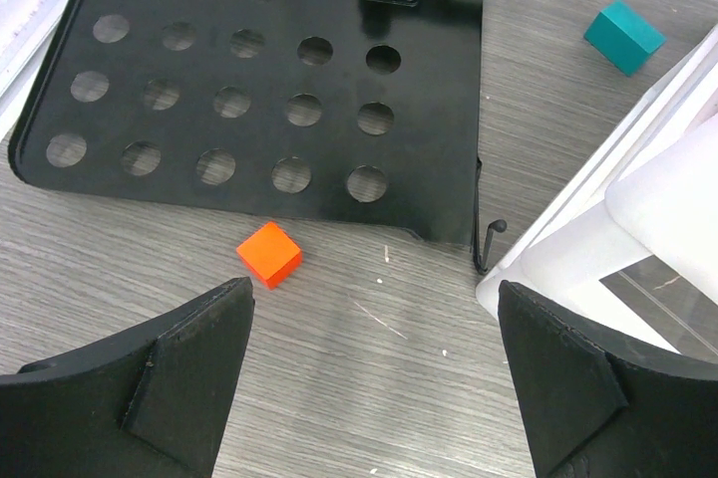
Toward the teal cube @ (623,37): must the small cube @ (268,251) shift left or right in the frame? right
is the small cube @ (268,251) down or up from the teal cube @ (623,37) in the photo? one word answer down
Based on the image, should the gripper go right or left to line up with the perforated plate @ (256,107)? left
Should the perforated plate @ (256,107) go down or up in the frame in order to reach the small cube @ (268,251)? down
